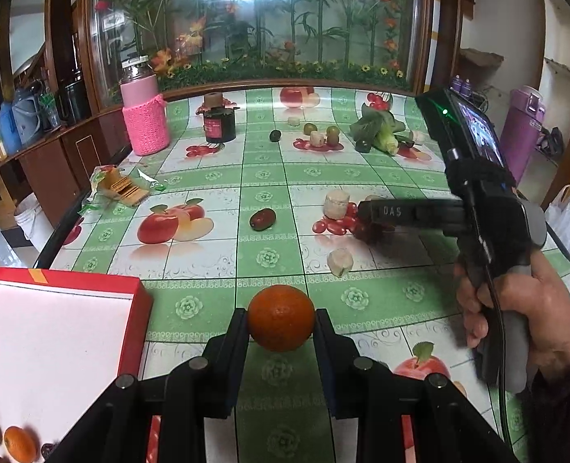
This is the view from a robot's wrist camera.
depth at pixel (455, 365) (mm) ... 141
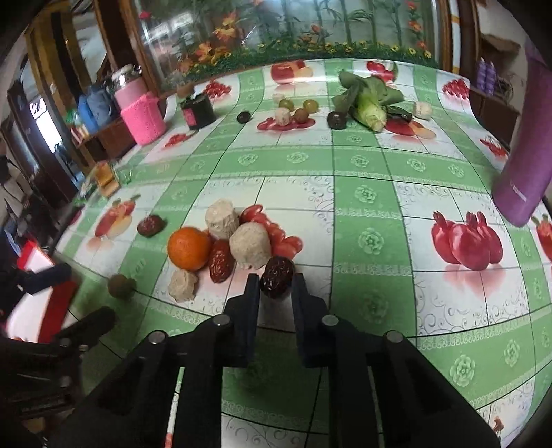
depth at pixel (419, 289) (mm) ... 111
